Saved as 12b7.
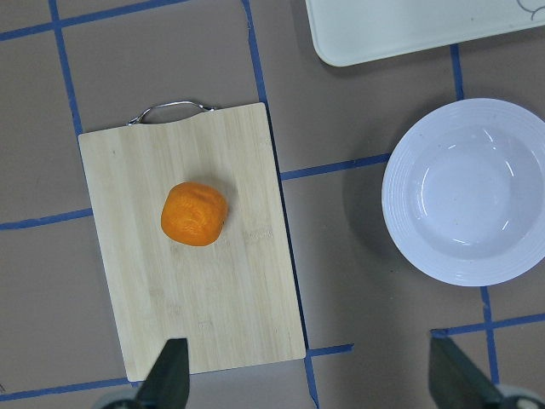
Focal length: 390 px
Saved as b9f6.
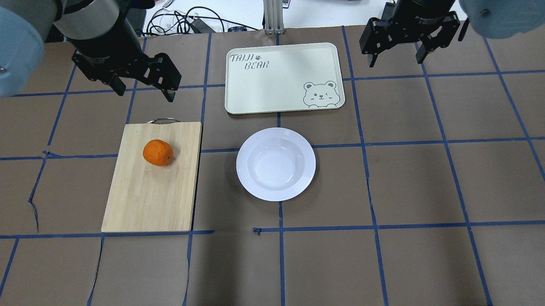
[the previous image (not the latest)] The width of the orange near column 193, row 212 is 0.072 metres.
